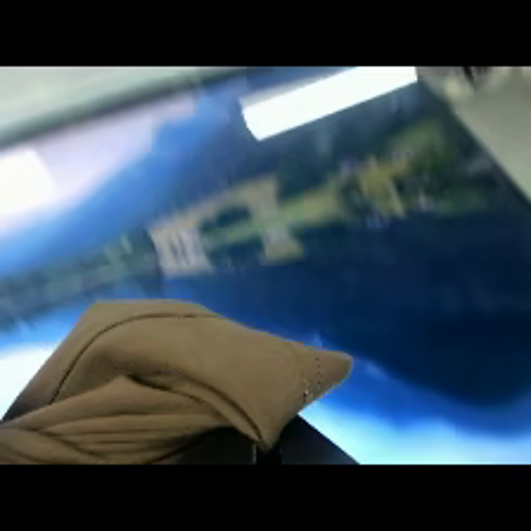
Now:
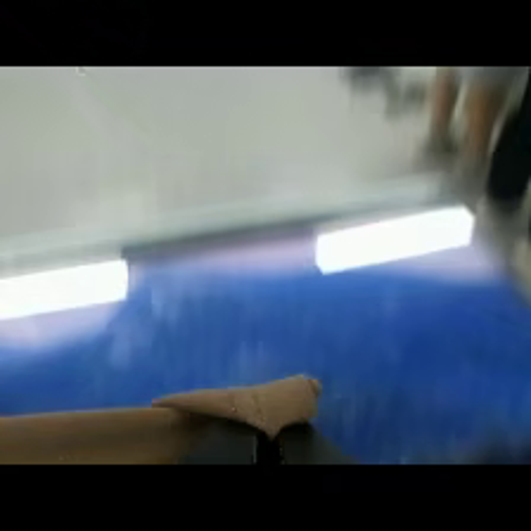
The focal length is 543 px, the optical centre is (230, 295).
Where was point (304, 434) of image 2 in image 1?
on the gripper
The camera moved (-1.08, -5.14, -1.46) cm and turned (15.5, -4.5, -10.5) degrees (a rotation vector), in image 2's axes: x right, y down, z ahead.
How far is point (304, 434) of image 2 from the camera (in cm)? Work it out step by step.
Match in image 1: it moves with the camera, so can't triangulate
Depth by eye ≈ 16.1 cm
